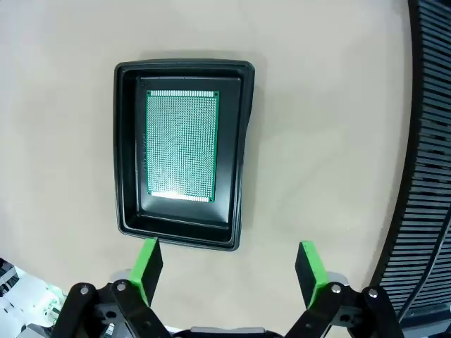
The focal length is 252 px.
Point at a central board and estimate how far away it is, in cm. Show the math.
Pixel: (181, 146)
Opposite edges: (178, 199), (182, 89)
Apparent size = √((182 − 178)² + (199 − 89)²) = 110 px
Actual size ≈ 12.0 cm
Distance = focal length × actual size / apparent size = 252 × 12.0 / 110 = 27.5 cm
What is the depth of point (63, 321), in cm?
6.7
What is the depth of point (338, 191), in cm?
25.4
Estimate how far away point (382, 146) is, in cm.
23.3
